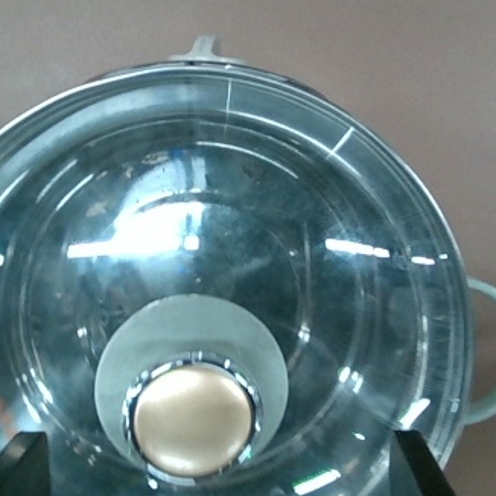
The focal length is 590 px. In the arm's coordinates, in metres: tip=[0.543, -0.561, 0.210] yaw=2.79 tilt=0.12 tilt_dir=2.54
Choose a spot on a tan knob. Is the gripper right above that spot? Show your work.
Tan knob: at (193, 411)
Going straight down, the gripper lands at: (215, 399)
Gap right in the picture ≈ -0.007 m
Gap up in the picture ≈ -0.004 m
Picture right, in the arm's axes = (cos(yaw), sin(yaw)) = (cos(2.79), sin(2.79)) = (-0.939, 0.344)
Picture up, in the arm's axes = (-sin(yaw), cos(yaw)) = (-0.344, -0.939)
Move = gap right × picture right + gap up × picture up = -0.007 × (-0.939, 0.344) + (-0.004) × (-0.344, -0.939) = (0.008, 0.001) m
New position = tip + move = (0.543, -0.561) + (0.008, 0.001) = (0.551, -0.560) m
Distance to move = √(0.008² + 0.001²) = 0.008 m
Lined up (within 0.02 m)? 0.008 < 0.02, so yes
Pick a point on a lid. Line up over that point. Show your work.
Lid: at (183, 274)
Going straight down, the gripper lands at: (215, 399)
Gap right in the picture ≈ -0.010 m
Gap up in the picture ≈ 0.029 m
Picture right, in the arm's axes = (cos(yaw), sin(yaw)) = (cos(2.79), sin(2.79)) = (-0.939, 0.344)
Picture up, in the arm's axes = (-sin(yaw), cos(yaw)) = (-0.344, -0.939)
Move = gap right × picture right + gap up × picture up = -0.010 × (-0.939, 0.344) + 0.029 × (-0.344, -0.939) = (-0.001, -0.031) m
New position = tip + move = (0.543, -0.561) + (-0.001, -0.031) = (0.542, -0.592) m
Distance to move = √((-0.001)² + (-0.031)²) = 0.031 m
Lined up before the move (within 0.02 m)? 0.031 ≥ 0.02, so no
